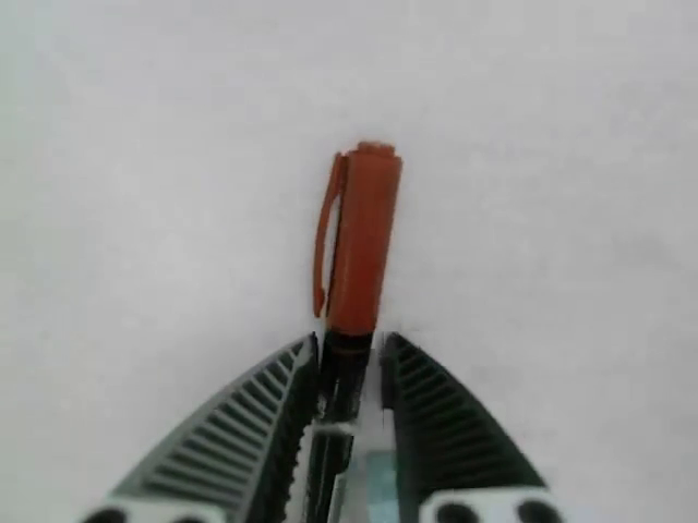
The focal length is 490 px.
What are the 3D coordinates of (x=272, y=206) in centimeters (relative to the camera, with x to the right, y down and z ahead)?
(-1.7, -1.2, 12.6)

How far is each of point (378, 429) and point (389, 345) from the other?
0.035 m

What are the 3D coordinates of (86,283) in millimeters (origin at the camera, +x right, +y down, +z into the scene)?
(-67, 8, 133)

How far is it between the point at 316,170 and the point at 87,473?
121 millimetres

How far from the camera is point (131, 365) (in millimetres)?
143

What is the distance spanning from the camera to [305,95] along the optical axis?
0.116 metres

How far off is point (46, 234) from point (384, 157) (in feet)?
0.288

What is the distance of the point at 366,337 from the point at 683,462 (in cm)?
11.3

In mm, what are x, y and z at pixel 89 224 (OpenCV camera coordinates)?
(-63, -8, 127)

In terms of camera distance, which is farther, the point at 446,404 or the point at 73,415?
the point at 73,415

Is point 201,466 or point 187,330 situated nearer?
point 201,466

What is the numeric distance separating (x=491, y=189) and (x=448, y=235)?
16 millimetres

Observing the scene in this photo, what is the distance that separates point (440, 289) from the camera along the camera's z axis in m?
0.136

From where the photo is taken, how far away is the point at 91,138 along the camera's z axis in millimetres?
119

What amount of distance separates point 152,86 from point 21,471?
0.129 meters

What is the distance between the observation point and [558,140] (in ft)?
0.397

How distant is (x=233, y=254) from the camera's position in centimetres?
13.1

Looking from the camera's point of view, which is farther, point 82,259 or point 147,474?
point 82,259

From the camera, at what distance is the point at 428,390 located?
109 mm

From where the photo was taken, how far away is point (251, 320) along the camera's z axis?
0.138 meters

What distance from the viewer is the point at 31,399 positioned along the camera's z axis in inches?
5.75
